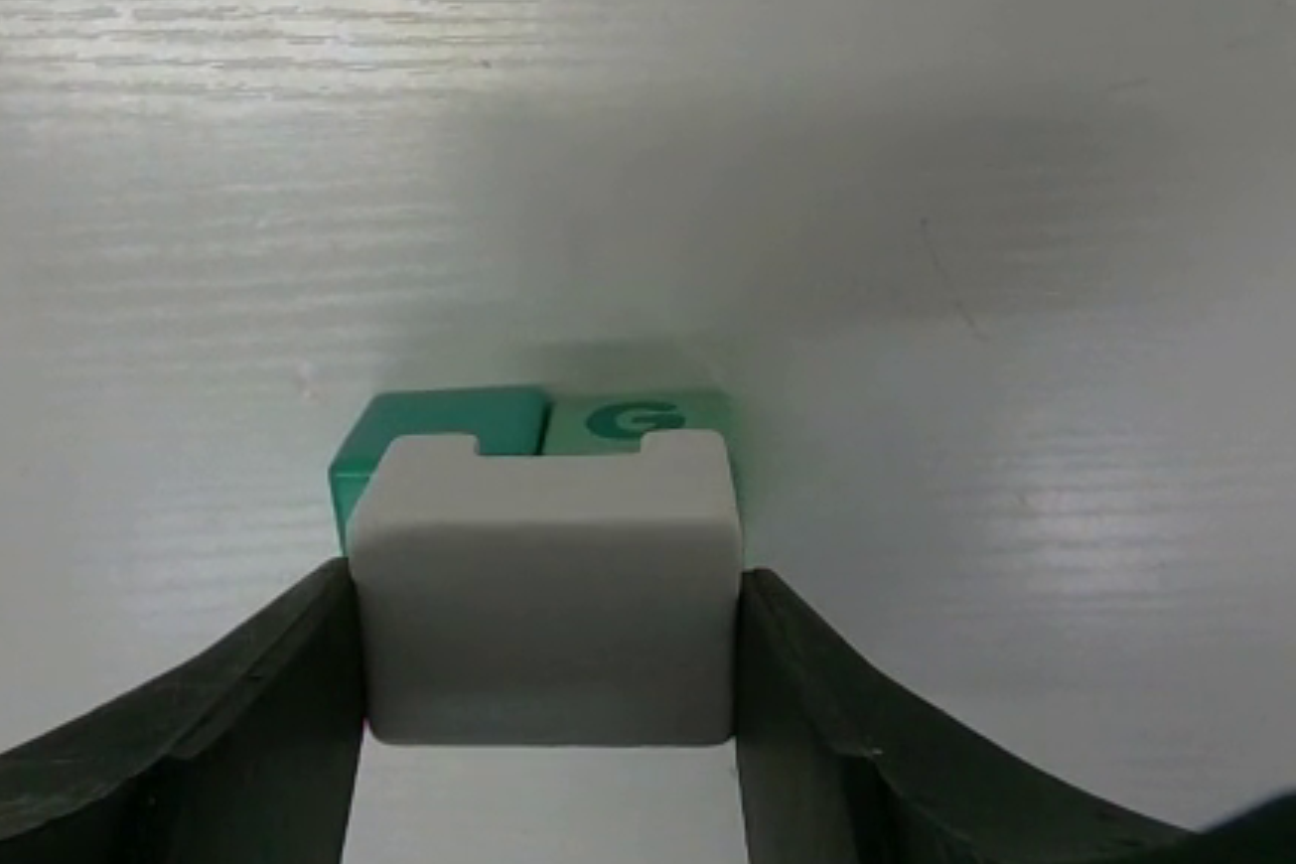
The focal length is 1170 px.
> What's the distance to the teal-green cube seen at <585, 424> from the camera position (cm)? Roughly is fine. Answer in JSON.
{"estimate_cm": 18}
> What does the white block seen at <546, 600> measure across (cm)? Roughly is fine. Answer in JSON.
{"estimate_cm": 4}
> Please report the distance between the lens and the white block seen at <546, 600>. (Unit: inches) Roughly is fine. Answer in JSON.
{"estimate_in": 5}
